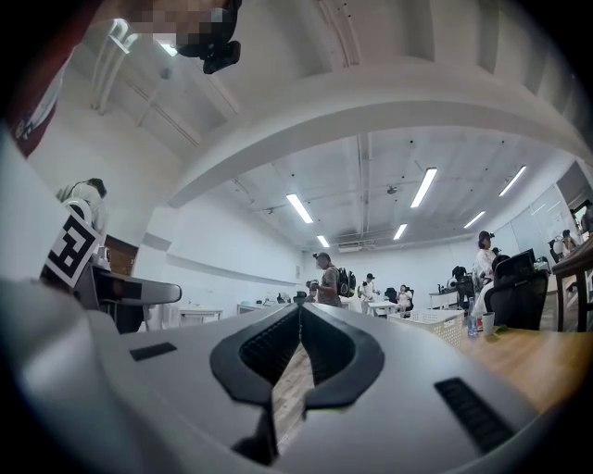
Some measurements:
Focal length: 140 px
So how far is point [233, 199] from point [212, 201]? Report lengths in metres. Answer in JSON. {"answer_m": 0.60}
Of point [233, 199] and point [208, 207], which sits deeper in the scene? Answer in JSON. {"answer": "point [233, 199]"}
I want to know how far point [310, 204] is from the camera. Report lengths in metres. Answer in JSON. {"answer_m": 3.83}
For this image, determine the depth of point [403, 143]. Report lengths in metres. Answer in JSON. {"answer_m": 2.11}
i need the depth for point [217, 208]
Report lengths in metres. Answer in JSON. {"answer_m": 2.69}
